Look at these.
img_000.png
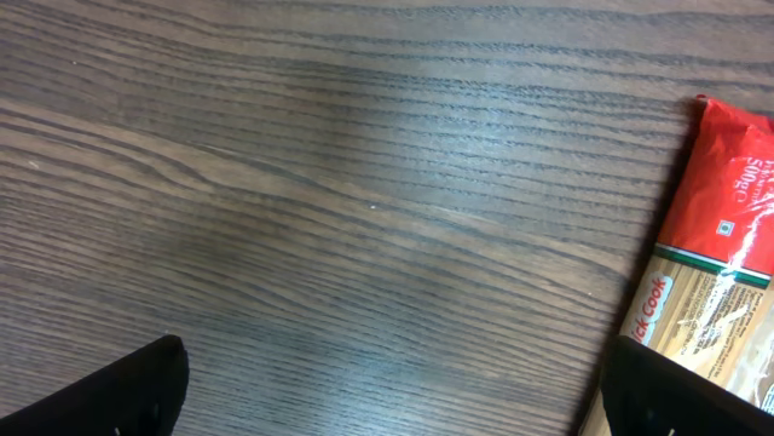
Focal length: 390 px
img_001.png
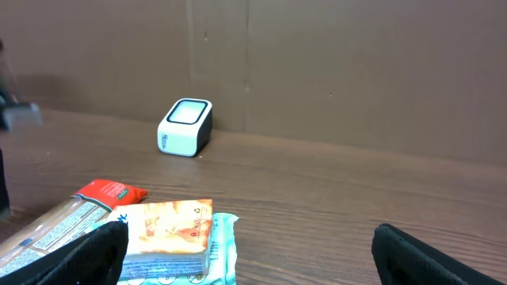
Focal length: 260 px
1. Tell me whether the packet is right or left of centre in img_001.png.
Left.
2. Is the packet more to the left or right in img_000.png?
Right.
